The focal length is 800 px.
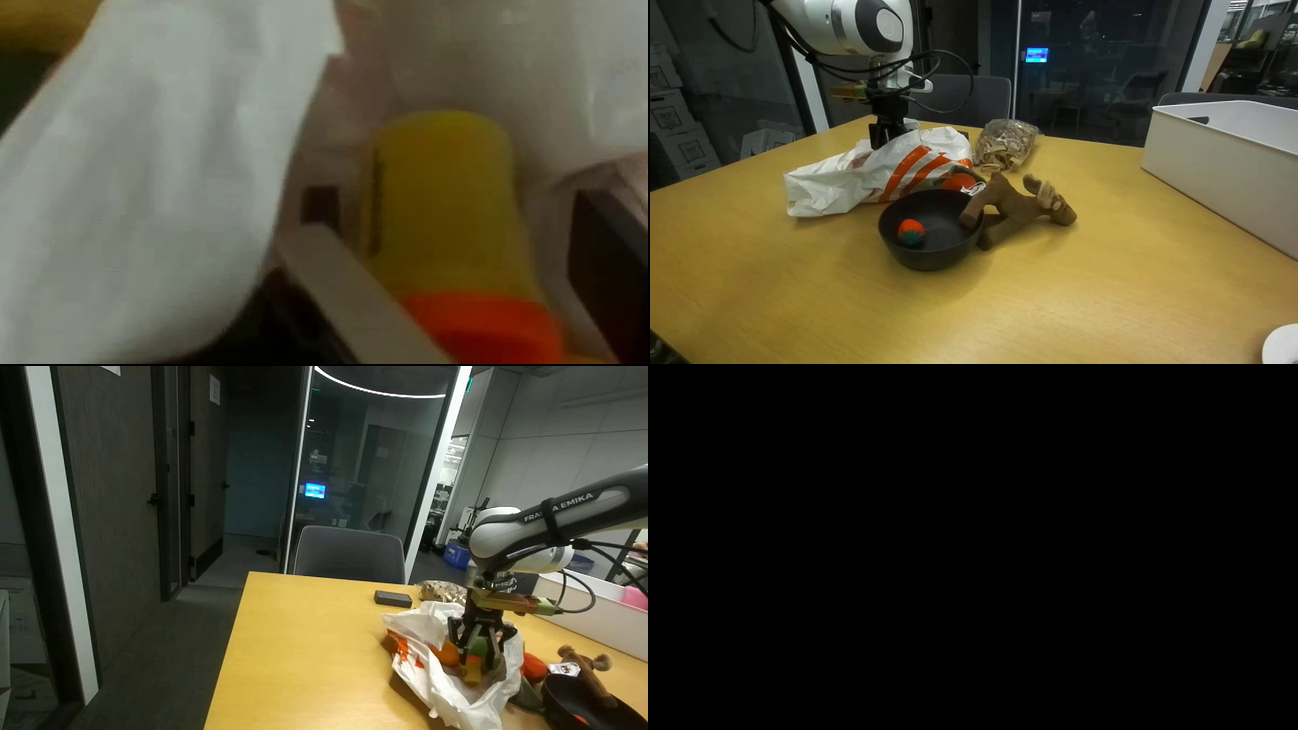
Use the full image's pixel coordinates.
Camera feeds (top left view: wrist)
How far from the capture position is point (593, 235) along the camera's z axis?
0.160m

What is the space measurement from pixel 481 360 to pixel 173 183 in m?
0.055

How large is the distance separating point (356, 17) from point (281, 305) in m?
0.118

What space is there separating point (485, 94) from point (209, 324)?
136mm

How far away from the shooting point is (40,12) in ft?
0.741

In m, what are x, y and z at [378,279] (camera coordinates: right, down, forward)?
(0.009, 0.016, 0.130)

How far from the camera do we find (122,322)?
0.093 metres

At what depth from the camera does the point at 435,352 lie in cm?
9.7

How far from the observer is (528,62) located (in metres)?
0.209

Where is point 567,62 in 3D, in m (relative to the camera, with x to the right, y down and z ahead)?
(0.064, -0.032, 0.209)

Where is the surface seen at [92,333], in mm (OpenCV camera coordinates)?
(-27, 18, 94)

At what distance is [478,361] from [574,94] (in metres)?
0.109

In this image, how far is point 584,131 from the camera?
0.208 metres

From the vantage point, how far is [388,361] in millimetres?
95

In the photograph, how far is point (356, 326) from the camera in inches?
4.04

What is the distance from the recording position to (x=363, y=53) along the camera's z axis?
8.59 inches
